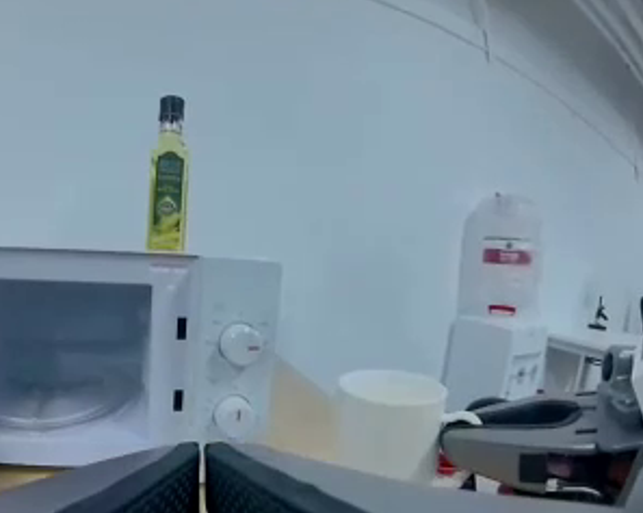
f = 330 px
camera depth of point <304, 323> (cm): 111.3
straight-line distance point <375, 91> to point <304, 323> (cm): 92.4
estimated depth of point <128, 7> (cm): 84.1
